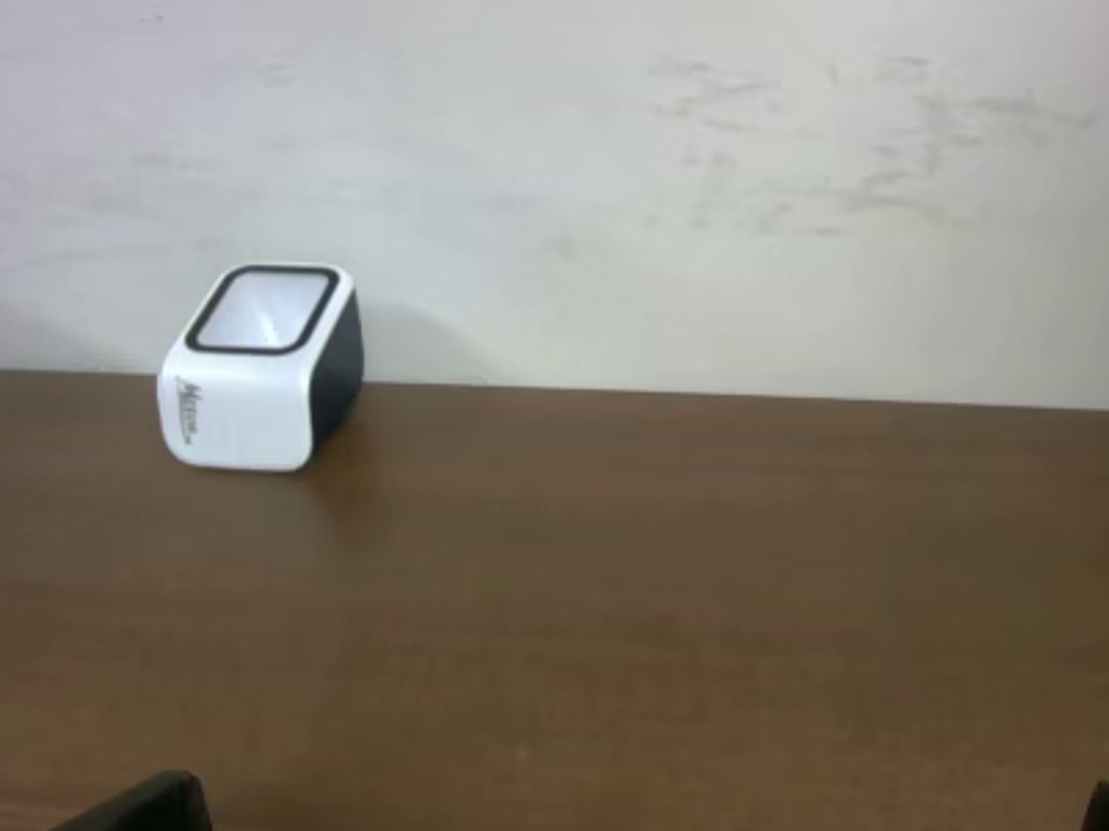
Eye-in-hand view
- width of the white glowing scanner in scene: 117 mm
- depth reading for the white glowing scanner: 499 mm
